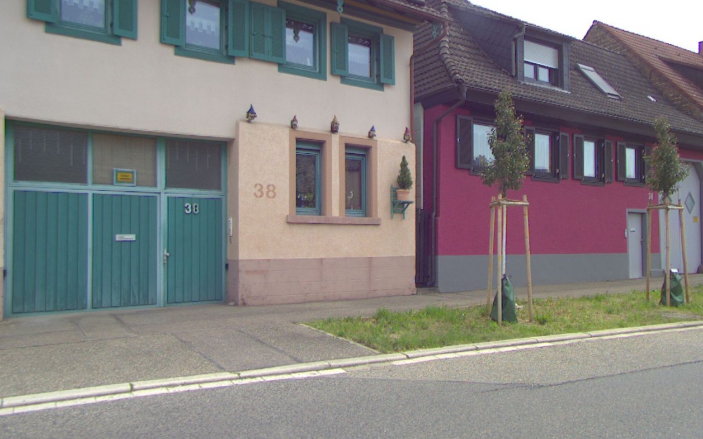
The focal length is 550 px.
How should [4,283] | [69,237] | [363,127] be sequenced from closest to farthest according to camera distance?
[4,283], [69,237], [363,127]

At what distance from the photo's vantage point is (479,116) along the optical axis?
44.3 ft

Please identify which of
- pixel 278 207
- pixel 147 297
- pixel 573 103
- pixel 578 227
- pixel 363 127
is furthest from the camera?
pixel 578 227

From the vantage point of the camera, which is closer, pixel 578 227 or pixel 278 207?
pixel 278 207

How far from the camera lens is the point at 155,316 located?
8.07 meters

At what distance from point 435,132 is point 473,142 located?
11.4 ft

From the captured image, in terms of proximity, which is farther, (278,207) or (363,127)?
(363,127)

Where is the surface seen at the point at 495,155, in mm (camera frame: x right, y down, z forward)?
(2271, -978, 8835)

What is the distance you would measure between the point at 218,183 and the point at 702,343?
7937 mm

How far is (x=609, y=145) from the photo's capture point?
53.9ft

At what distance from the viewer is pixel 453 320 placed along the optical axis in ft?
27.3

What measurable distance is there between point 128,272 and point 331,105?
505 cm

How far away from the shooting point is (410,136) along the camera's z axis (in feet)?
42.7

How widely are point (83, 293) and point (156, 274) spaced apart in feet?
3.96

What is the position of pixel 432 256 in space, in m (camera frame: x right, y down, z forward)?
(1.82, 0.80, 12.60)

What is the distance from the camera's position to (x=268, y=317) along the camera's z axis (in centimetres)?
818

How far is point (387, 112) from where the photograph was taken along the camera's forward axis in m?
12.1

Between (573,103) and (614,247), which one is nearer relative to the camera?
(573,103)

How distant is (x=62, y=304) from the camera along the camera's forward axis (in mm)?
8660

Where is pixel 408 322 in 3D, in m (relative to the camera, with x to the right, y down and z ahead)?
(0.83, 1.45, 8.12)

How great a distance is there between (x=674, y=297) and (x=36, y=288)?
11253 millimetres

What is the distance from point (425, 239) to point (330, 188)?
2.87 metres

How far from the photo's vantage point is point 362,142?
11507mm
